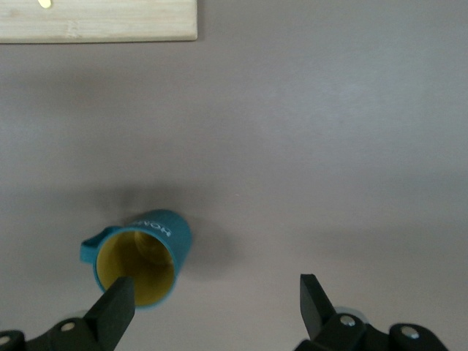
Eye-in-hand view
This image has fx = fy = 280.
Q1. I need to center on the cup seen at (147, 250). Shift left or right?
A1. left

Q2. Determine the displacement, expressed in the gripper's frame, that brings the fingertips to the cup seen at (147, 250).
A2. 0.094 metres left / 0.049 metres down / 0.173 metres forward

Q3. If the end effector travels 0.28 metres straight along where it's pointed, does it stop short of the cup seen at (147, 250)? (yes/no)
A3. no

